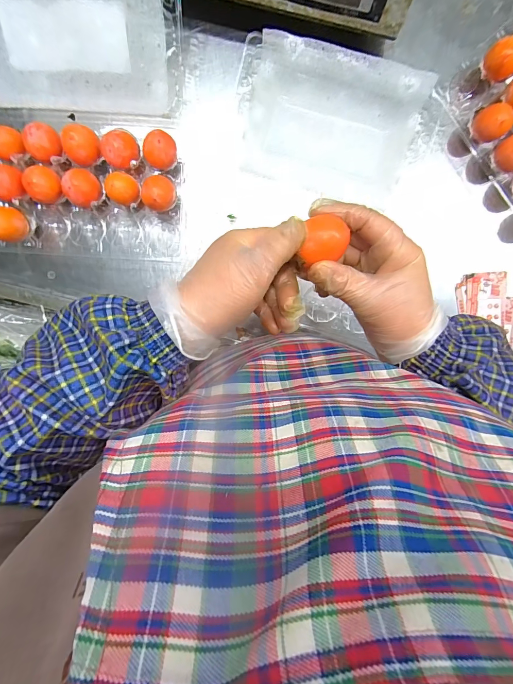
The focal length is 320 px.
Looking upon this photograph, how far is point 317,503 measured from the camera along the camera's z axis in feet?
0.47

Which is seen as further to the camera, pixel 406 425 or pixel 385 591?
pixel 406 425

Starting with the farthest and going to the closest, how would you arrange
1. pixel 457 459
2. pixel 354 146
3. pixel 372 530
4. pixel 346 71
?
pixel 354 146 → pixel 346 71 → pixel 457 459 → pixel 372 530

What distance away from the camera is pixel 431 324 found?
9.53 inches

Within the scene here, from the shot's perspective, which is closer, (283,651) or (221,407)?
(283,651)

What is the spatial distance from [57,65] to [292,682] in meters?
0.54

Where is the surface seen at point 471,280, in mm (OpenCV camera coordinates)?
(278, -79, 415)

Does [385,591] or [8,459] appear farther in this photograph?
[8,459]

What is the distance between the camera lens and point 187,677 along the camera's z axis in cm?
10.2

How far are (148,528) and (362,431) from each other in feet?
0.37

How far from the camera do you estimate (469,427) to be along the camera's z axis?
0.620 feet

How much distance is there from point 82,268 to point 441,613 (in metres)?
0.47

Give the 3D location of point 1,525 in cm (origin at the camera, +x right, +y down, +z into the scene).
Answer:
(-15.2, 11.0, 19.2)

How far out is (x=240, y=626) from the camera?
0.12 meters

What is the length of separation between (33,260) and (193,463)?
1.346 ft

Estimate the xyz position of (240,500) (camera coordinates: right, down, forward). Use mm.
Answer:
(-7, 74, 149)

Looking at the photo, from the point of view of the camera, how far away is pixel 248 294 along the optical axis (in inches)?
8.30

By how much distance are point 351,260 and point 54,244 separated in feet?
1.25

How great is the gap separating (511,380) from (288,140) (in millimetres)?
353

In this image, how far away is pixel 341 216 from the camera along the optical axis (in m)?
0.23

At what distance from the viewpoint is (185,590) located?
0.12m

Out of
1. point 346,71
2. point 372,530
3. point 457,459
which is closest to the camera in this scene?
point 372,530

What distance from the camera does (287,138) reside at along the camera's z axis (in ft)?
1.30
